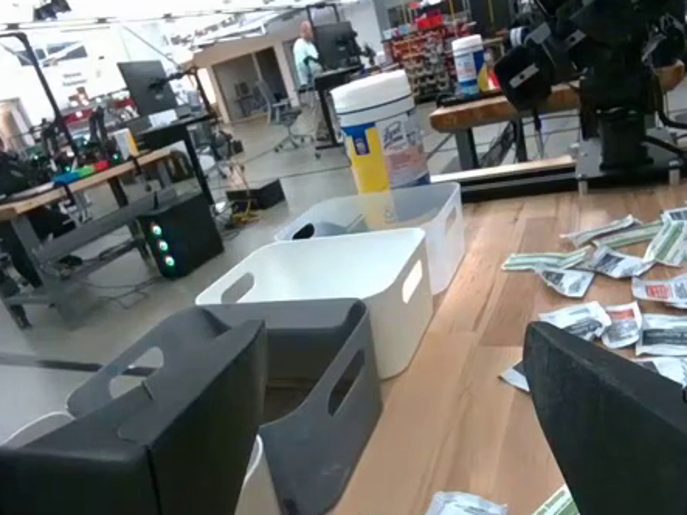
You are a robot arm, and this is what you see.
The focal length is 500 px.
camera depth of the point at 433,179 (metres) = 0.9
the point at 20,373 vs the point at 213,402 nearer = point at 213,402
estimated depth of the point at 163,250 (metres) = 3.5
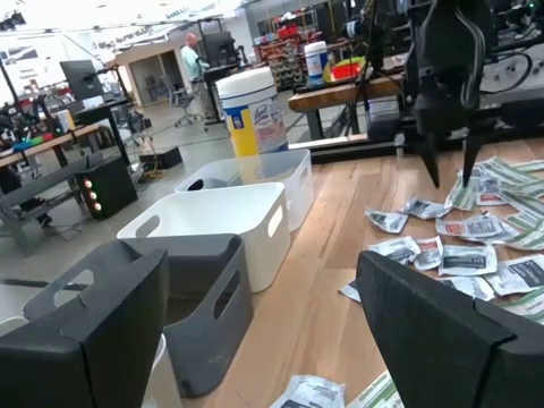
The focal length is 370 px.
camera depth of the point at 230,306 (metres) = 0.3
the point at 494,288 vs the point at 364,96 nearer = point at 494,288
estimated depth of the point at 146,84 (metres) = 5.5
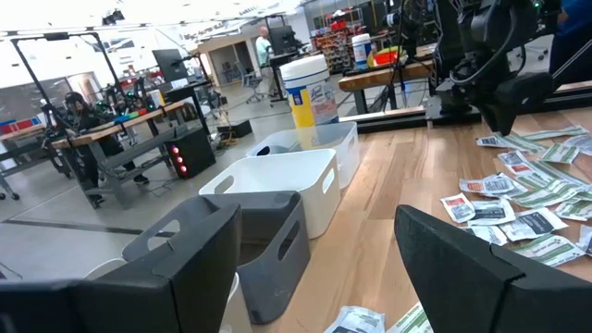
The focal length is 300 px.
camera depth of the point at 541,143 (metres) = 0.5
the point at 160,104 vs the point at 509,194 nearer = point at 509,194
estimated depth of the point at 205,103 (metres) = 5.4
